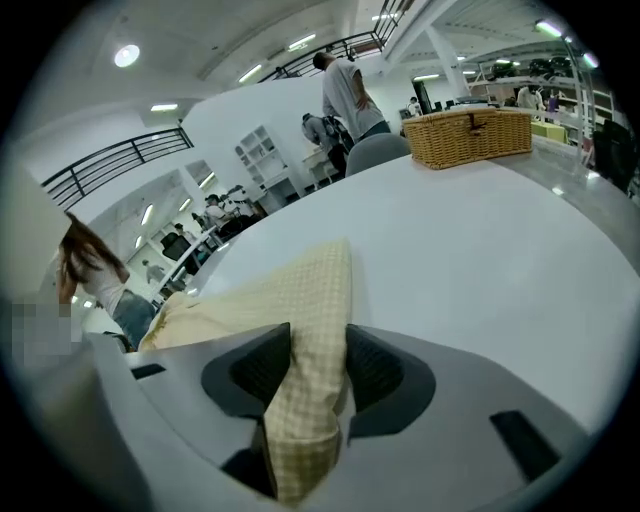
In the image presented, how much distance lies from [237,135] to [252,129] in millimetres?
419

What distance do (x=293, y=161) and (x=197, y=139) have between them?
2.834 m

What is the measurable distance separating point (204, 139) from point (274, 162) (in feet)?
7.027

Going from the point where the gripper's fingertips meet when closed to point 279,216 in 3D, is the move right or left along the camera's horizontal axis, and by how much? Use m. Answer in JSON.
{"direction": "left", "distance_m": 0.117}

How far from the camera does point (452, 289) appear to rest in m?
0.095

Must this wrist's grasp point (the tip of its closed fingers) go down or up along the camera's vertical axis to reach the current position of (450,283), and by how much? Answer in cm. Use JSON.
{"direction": "up", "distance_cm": 2.8}

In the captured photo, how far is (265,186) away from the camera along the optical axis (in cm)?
321.3

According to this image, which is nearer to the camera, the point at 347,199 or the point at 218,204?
the point at 347,199

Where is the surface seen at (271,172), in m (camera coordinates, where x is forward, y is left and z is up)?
(3.360, 1.191, 1.981)

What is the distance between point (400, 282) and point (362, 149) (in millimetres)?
654

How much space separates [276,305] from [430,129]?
35.6cm

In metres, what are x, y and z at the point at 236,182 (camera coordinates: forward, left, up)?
(3.537, 2.240, 1.895)

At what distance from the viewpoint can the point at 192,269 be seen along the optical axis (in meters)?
1.960

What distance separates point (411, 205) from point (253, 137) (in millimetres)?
4033

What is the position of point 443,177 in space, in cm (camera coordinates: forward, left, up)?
(20.2, -21.4, 13.1)

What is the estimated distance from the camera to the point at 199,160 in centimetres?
307.5

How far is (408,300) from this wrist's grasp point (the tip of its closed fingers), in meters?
0.081

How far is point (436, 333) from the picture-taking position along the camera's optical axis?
0.270 feet

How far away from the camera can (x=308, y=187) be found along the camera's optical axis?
11.866 ft

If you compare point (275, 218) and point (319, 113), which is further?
point (319, 113)

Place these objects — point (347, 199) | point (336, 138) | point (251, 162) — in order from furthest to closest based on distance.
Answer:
point (251, 162), point (336, 138), point (347, 199)

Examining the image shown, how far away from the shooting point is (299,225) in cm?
32.2

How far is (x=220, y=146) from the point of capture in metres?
2.933

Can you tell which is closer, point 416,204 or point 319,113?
point 416,204

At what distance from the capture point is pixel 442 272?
10.9 centimetres

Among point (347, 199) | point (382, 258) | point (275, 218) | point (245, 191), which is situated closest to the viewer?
point (382, 258)

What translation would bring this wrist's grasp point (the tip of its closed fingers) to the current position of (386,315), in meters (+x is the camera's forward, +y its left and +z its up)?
(0.005, -0.061, 0.002)
